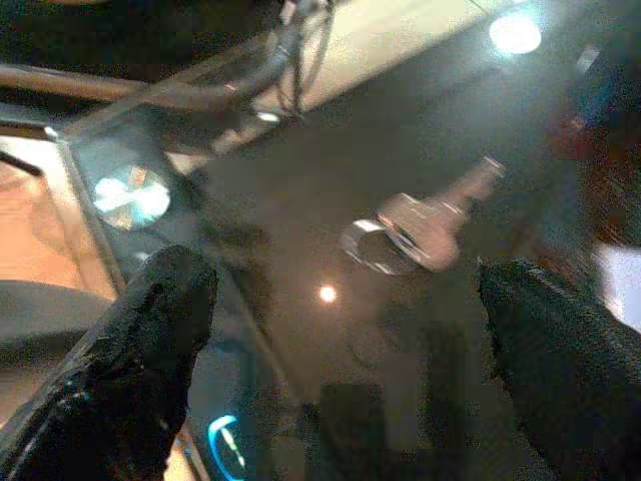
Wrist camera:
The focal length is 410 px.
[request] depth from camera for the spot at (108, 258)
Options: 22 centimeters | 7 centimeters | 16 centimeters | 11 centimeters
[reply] 16 centimeters
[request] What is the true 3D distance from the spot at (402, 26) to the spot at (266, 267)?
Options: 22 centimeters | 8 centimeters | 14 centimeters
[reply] 14 centimeters
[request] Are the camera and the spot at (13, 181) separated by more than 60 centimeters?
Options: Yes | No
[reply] Yes
